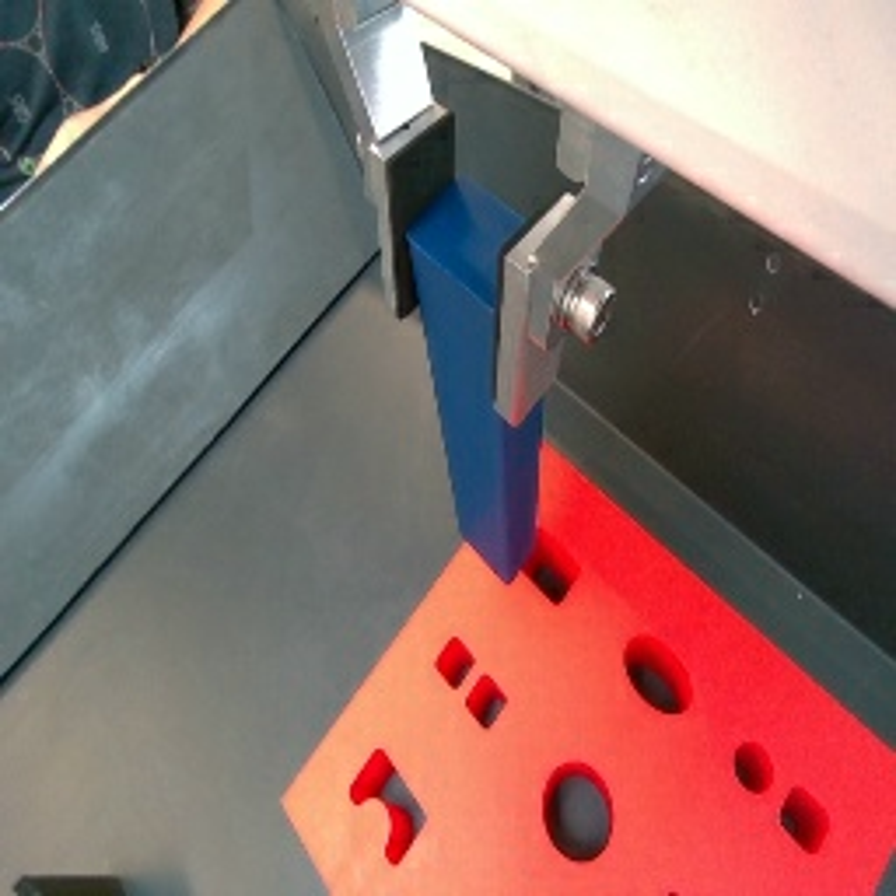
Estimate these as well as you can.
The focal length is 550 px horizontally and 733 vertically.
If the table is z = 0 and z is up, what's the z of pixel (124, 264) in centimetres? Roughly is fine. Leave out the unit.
9
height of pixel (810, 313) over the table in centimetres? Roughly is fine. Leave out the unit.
12
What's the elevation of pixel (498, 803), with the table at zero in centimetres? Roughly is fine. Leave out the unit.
5
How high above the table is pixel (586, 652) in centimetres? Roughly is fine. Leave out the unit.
5
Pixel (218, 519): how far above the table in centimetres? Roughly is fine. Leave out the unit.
0
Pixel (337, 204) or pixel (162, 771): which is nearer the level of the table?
pixel (162, 771)
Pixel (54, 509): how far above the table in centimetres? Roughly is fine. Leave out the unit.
4
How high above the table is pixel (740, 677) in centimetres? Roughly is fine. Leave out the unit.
5
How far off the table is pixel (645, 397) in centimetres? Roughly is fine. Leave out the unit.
3
